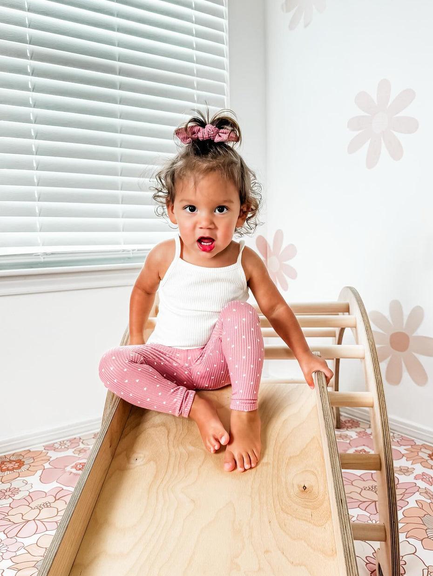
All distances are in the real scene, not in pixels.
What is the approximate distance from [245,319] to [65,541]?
0.52 meters

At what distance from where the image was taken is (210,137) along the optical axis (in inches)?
41.2

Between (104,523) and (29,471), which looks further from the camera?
(29,471)

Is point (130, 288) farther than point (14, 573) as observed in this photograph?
Yes

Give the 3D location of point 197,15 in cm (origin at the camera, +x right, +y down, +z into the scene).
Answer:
(-8, -117, 198)

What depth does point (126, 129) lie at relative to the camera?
1.83 metres

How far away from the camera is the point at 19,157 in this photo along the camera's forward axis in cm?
161

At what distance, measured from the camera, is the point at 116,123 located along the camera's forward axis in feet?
5.91

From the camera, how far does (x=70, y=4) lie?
166 cm

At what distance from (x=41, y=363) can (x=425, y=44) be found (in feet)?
5.62

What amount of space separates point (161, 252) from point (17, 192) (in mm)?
775

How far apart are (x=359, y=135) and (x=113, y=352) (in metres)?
1.30

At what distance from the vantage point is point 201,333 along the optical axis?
1.08 meters

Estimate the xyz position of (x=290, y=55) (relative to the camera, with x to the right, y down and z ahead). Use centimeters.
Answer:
(33, -102, 202)

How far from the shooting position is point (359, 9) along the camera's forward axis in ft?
5.60

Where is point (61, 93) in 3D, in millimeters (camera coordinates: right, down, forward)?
(-560, -703, 1664)

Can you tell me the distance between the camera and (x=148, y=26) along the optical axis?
1845 millimetres

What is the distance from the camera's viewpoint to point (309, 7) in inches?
74.7

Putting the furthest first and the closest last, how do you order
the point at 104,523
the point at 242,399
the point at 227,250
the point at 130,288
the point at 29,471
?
the point at 130,288
the point at 29,471
the point at 227,250
the point at 242,399
the point at 104,523

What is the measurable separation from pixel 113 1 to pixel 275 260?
127 centimetres

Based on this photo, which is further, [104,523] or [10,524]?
[10,524]

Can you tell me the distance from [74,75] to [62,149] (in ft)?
0.90

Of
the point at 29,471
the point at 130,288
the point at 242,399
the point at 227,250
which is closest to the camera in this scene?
the point at 242,399
